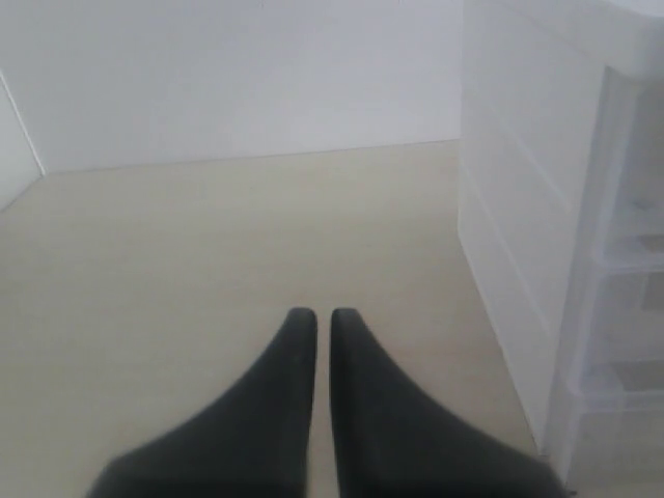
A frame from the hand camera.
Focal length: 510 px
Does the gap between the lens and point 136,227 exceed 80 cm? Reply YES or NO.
NO.
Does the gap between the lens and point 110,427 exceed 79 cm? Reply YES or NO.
NO.
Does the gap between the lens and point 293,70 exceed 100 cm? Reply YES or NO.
NO.
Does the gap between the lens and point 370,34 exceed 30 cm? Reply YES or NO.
YES.
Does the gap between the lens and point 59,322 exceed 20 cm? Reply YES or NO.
YES.
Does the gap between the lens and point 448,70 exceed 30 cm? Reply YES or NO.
YES.
